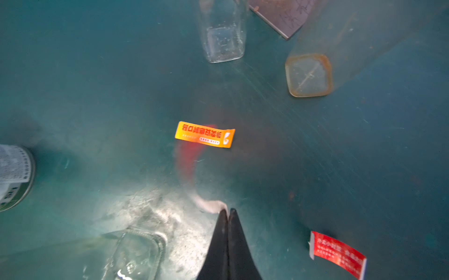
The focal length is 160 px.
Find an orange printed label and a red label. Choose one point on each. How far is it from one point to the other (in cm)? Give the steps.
Orange printed label: pixel (204, 134), depth ~ 19.8 cm
Red label: pixel (337, 253), depth ~ 15.8 cm
Offset across the image ~ 17.7 cm
Depth offset = 19.8 - 15.8 = 4.0 cm
Straight-line distance = sqrt(offset across the image**2 + depth offset**2) = sqrt(17.7**2 + 4.0**2) = 18.1 cm
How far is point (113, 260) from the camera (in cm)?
17.6
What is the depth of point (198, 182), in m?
0.188
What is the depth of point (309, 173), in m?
0.183
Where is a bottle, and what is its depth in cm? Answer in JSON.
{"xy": [135, 252], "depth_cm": 17.7}
